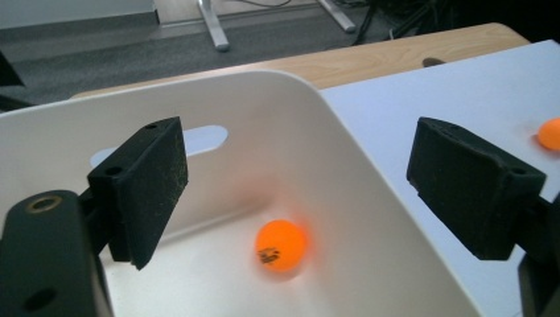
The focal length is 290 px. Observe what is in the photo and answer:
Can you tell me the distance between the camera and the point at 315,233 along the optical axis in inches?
8.43

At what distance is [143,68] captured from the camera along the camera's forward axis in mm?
1342

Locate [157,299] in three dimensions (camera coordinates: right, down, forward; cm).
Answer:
(-9.3, 10.8, 21.8)

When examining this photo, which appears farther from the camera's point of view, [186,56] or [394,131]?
[186,56]

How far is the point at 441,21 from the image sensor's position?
1386 millimetres

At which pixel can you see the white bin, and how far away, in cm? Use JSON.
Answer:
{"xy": [370, 198], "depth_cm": 14.1}

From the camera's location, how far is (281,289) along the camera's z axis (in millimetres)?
232

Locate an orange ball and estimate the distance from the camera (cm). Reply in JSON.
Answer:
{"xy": [281, 243], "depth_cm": 22.6}

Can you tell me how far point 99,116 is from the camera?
5.82 inches

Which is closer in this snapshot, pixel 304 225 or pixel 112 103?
pixel 112 103

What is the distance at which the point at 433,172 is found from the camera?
91mm

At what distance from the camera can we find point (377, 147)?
1.099ft

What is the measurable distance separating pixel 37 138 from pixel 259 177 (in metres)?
0.145

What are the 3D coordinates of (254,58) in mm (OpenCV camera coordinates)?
(-132, -516, 1479)

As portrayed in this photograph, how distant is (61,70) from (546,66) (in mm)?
1657

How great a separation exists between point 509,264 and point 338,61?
341 millimetres

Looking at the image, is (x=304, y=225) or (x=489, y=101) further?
(x=489, y=101)

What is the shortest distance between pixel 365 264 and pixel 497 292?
17.9cm

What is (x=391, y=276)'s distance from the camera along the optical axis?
14.1 centimetres
